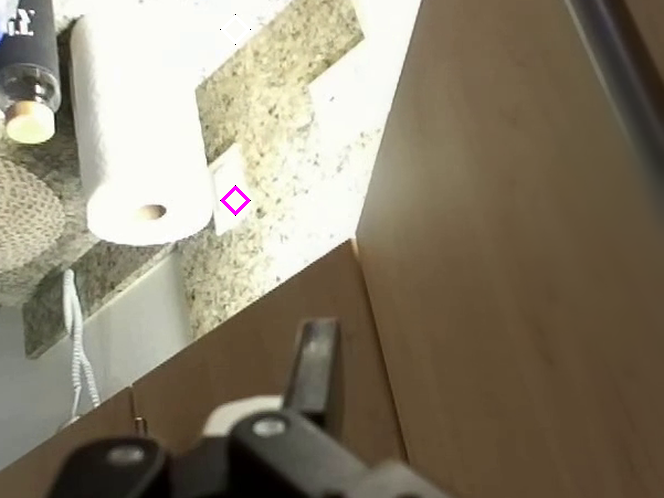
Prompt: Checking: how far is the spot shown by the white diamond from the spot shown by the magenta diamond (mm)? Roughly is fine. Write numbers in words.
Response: Two hundred fifty-two millimetres.

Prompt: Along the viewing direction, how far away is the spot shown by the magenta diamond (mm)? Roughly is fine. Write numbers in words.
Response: One thousand one hundred seventy millimetres.

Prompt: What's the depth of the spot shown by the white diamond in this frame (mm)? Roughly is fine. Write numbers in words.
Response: One thousand two hundred four millimetres.

